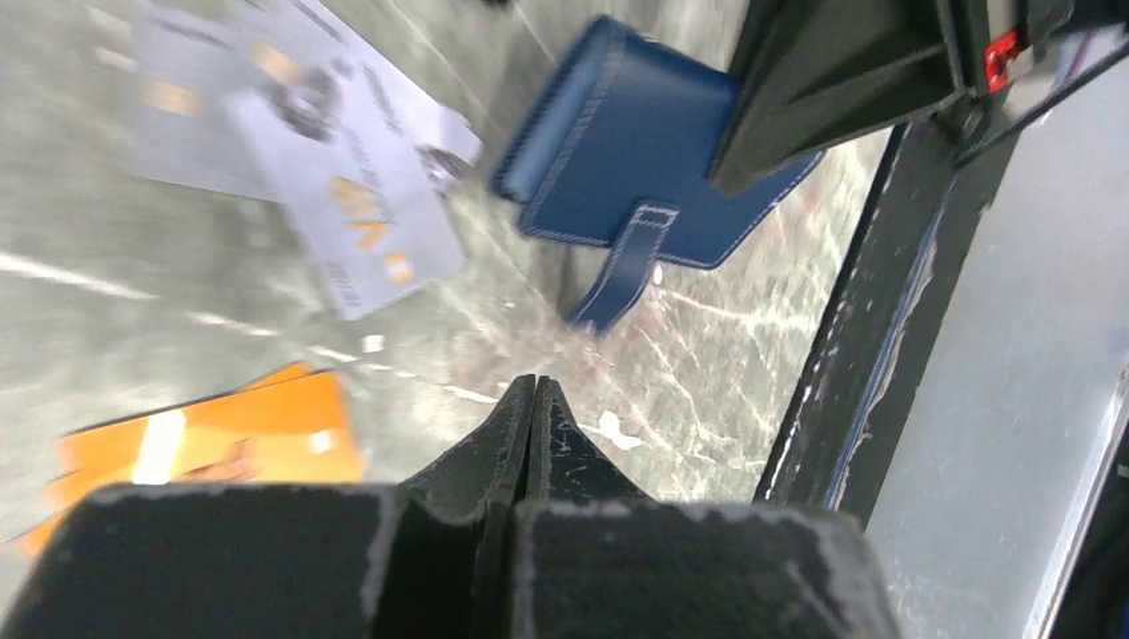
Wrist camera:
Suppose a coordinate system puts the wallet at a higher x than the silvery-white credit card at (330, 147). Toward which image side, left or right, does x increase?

right

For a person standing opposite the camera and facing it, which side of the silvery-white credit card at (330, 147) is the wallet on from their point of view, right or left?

left

